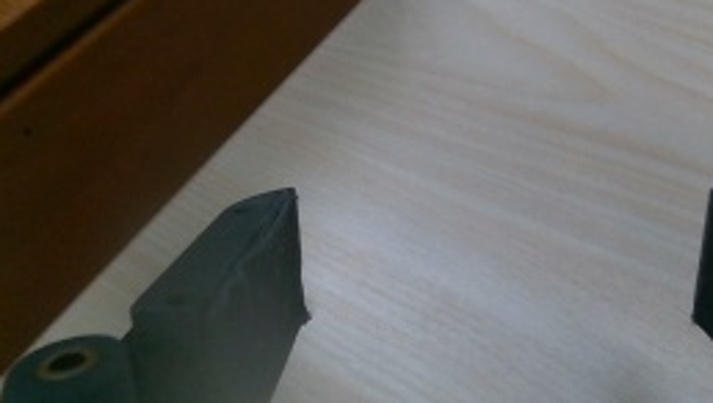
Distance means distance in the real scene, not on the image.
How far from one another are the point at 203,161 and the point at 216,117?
13mm

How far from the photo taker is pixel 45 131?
13.8 centimetres

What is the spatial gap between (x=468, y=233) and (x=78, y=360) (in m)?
0.10

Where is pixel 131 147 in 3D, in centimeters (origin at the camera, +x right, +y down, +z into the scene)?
(-5.4, -1.3, 15.6)

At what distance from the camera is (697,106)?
0.15 metres

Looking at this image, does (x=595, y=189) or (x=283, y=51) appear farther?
(x=283, y=51)

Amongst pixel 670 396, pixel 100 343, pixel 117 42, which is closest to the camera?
pixel 100 343

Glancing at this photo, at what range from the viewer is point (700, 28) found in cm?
16.9

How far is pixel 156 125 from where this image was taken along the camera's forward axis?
160mm

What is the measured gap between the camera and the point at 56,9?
130mm

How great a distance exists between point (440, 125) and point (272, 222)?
9.0 centimetres

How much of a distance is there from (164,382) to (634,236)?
0.11m

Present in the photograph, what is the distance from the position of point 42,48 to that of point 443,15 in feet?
0.38

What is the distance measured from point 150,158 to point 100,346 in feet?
0.33

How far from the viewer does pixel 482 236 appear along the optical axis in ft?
0.49

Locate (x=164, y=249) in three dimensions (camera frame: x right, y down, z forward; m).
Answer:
(-0.049, 0.013, 0.166)

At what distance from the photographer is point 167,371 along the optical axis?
0.230ft

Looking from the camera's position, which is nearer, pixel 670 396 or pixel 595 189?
pixel 670 396

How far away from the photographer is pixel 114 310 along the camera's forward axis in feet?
0.52

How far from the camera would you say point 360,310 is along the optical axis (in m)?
0.14

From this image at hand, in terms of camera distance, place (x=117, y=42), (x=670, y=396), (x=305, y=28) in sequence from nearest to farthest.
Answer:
1. (x=670, y=396)
2. (x=117, y=42)
3. (x=305, y=28)

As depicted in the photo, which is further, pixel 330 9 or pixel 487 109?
pixel 330 9

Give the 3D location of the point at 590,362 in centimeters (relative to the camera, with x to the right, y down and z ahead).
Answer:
(5.1, 3.5, 12.5)
